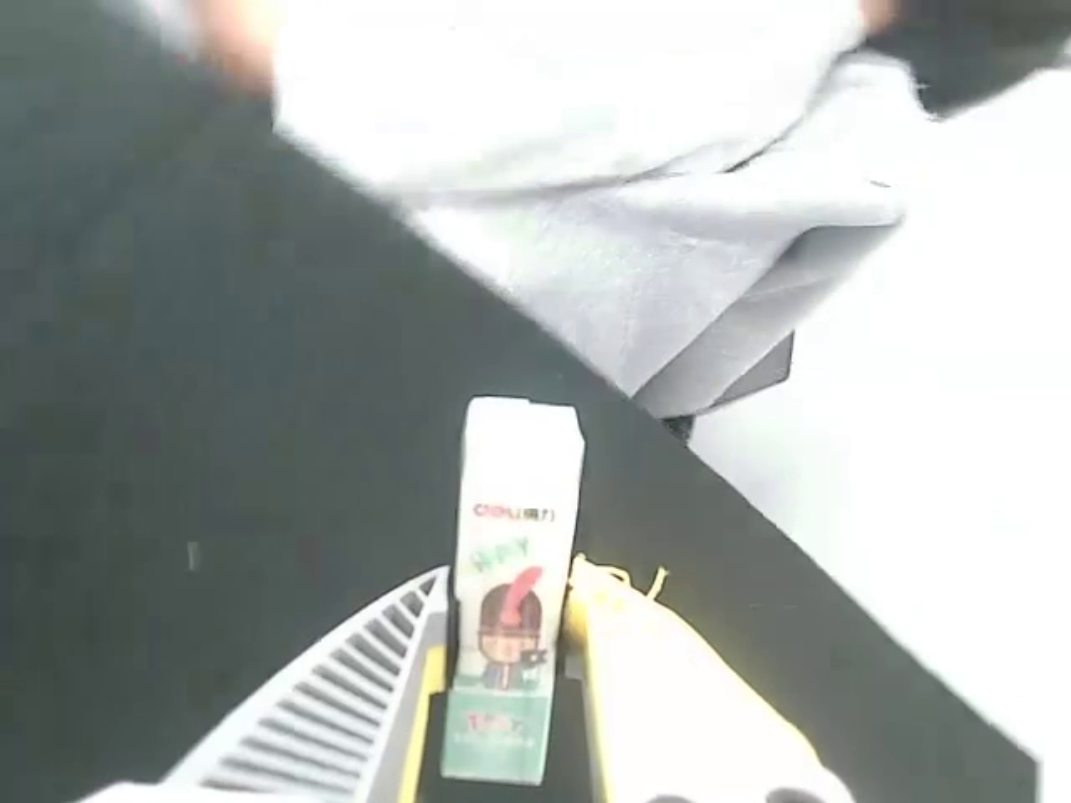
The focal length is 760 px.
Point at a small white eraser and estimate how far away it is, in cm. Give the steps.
Position in the image: (516, 536)
Opposite edges: (450, 585), (565, 596)
Size in pixels = sqrt((565 - 450)^2 + (596 - 585)^2) = 116 px
True size: about 1.7 cm
Depth = focal length * true size / size in pixels = 760 * 1.7 / 116 = 11.1 cm
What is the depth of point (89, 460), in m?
0.286
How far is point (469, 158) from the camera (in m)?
0.434
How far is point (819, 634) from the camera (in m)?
0.555
